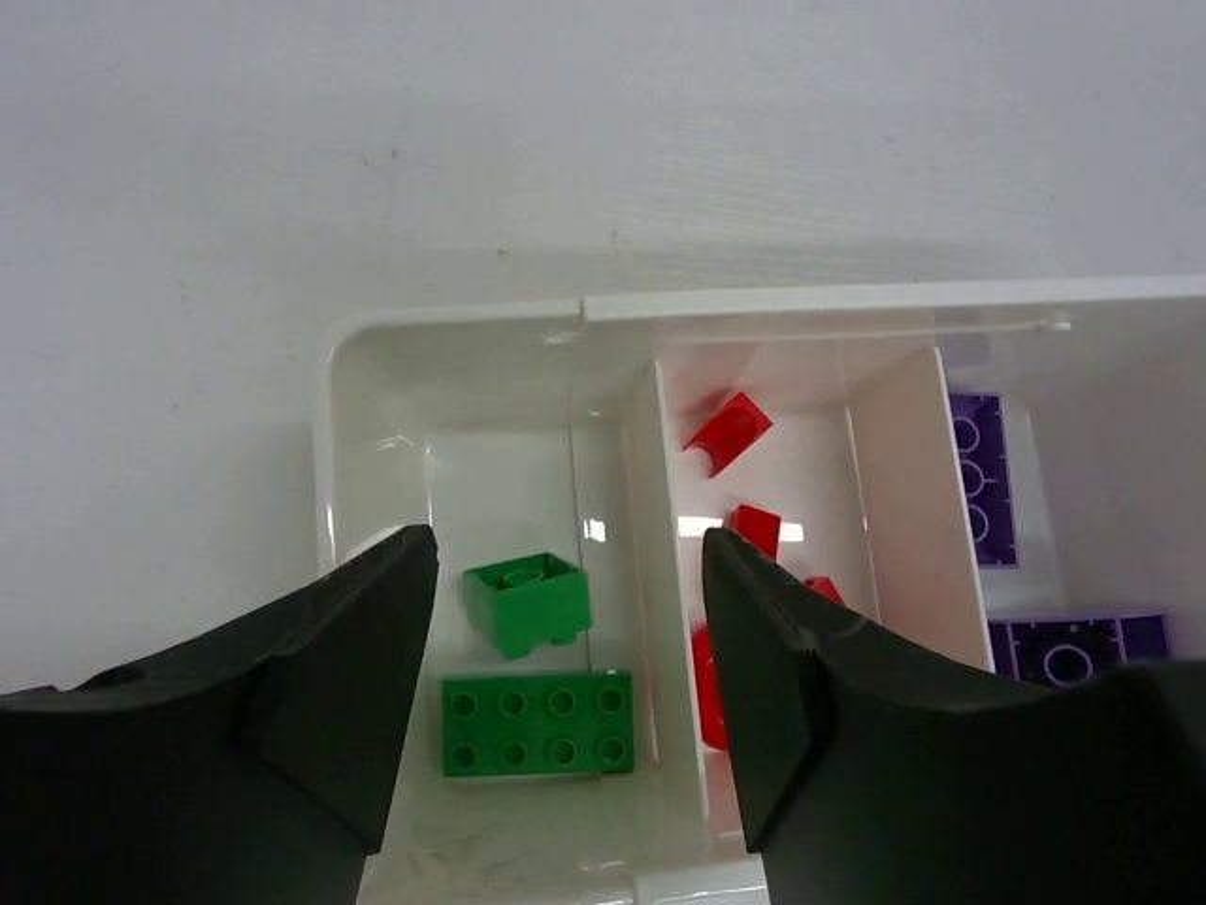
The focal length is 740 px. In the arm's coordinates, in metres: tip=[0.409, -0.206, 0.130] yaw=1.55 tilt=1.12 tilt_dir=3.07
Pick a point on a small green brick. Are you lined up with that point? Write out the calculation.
Small green brick: at (526, 604)
Going straight down, the gripper lands at: (559, 576)
Offset right in the image ≈ -0.011 m
Offset up in the image ≈ -0.008 m
Image right, in the arm's axes = (cos(yaw), sin(yaw)) = (cos(1.55), sin(1.55)) = (0.021, 1.000)
Image up, in the arm's axes = (-sin(yaw), cos(yaw)) = (-1.000, 0.021)
Move = offset right × image right + offset up × image up = -0.011 × (0.021, 1.000) + (-0.008) × (-1.000, 0.021) = (0.008, -0.011) m
New position = tip + move = (0.409, -0.206) + (0.008, -0.011) = (0.417, -0.217) m
Length of the move = √(0.008² + (-0.011)²) = 0.014 m
Lined up (within 0.02 m)? 0.014 < 0.02, so yes
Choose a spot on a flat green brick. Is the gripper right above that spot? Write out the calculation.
Flat green brick: at (537, 724)
Going straight down, the gripper lands at: (559, 576)
Offset right in the image ≈ -0.006 m
Offset up in the image ≈ -0.046 m
Image right, in the arm's axes = (cos(yaw), sin(yaw)) = (cos(1.55), sin(1.55)) = (0.021, 1.000)
Image up, in the arm's axes = (-sin(yaw), cos(yaw)) = (-1.000, 0.021)
Move = offset right × image right + offset up × image up = -0.006 × (0.021, 1.000) + (-0.046) × (-1.000, 0.021) = (0.046, -0.007) m
New position = tip + move = (0.409, -0.206) + (0.046, -0.007) = (0.455, -0.213) m
Length of the move = √(0.046² + (-0.007)²) = 0.047 m
Lined up (within 0.02 m)? 0.047 ≥ 0.02, so no
